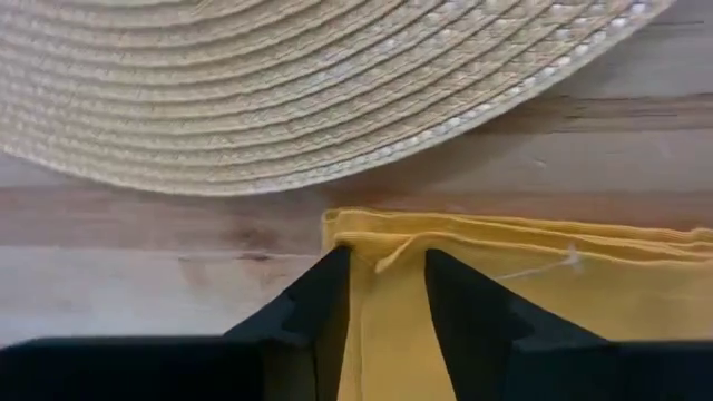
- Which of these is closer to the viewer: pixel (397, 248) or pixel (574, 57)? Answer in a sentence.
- Out of pixel (397, 248) and pixel (574, 57), closest to the camera is pixel (574, 57).
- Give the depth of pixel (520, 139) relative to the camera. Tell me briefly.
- Pixel (520, 139) sits 0.101 m from the camera.
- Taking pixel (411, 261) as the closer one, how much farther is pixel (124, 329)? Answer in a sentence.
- The offset in depth of pixel (124, 329) relative to pixel (411, 261) is 0.055 m.
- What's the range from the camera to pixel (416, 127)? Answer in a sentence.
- Relative to the camera, pixel (416, 127) sits at a depth of 0.102 m.
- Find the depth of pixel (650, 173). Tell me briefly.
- Pixel (650, 173) is at a depth of 0.099 m.
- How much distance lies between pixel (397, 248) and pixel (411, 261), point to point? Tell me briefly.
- The straight-line distance between pixel (397, 248) and pixel (411, 261) is 0.007 m.
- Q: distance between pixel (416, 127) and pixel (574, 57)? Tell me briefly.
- Pixel (416, 127) and pixel (574, 57) are 0.042 m apart.
